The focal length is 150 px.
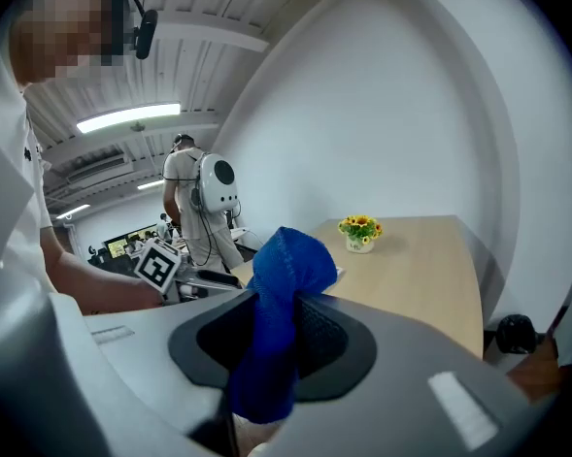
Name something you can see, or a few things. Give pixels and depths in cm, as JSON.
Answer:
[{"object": "bunched blue cloth", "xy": [281, 306], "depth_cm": 9.7}]

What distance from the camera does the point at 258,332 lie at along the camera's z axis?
0.094 metres

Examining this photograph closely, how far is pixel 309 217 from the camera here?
142.6 centimetres

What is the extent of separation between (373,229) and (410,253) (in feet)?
0.571

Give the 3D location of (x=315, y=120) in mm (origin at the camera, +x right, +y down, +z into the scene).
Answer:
(243, -859, 999)

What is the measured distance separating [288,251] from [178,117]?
3134mm

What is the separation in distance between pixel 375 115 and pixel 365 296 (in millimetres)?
991

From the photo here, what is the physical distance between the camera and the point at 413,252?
0.468 metres

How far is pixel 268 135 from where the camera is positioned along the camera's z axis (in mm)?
1436

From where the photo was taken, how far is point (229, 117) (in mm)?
1871

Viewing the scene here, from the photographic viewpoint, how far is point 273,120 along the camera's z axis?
1.309 meters

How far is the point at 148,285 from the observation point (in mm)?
184

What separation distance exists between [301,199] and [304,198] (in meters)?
0.042

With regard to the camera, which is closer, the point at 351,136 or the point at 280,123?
the point at 351,136

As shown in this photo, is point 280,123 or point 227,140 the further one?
point 227,140

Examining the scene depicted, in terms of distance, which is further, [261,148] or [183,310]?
[261,148]

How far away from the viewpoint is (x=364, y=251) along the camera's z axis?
0.596m

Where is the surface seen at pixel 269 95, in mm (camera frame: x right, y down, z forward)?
(-158, -1391, 1195)
